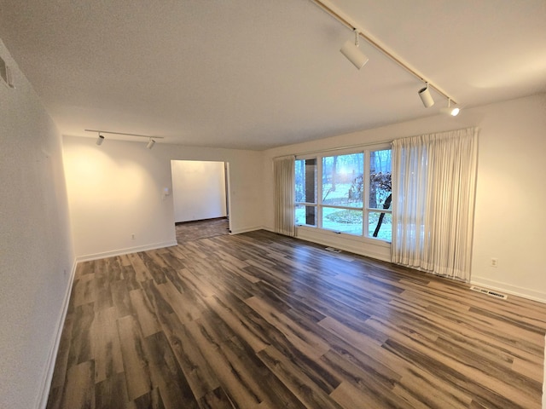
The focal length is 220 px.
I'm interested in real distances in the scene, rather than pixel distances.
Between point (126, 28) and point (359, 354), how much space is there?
2927 millimetres

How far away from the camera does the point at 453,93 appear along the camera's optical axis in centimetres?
250

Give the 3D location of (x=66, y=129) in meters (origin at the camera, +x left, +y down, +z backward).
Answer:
(3.42, -1.25, -3.67)

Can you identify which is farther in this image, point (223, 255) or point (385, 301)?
point (223, 255)

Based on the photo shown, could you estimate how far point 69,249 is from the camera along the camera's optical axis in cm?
366

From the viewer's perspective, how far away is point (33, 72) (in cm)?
180

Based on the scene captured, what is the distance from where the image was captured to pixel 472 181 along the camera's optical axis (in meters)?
3.08

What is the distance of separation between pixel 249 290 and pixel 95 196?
12.5ft

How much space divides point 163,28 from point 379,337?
2.99 m

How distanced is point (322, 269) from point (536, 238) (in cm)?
268

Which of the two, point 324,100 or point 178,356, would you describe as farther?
point 324,100

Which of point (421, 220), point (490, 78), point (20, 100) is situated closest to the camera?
point (20, 100)

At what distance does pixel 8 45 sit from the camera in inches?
56.7

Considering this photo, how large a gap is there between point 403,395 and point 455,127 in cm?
343

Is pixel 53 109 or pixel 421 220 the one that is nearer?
pixel 53 109

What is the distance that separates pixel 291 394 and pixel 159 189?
4.94 meters

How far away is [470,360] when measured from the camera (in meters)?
1.85

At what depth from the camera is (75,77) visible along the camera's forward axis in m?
1.91

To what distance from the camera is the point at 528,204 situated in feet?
8.90

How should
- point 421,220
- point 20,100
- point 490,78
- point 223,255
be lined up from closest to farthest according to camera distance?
1. point 20,100
2. point 490,78
3. point 421,220
4. point 223,255

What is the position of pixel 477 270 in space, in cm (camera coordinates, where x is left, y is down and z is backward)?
(-287, 93, -312)

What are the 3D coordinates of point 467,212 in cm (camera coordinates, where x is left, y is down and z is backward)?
(-274, 11, -312)

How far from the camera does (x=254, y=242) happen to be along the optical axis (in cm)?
557
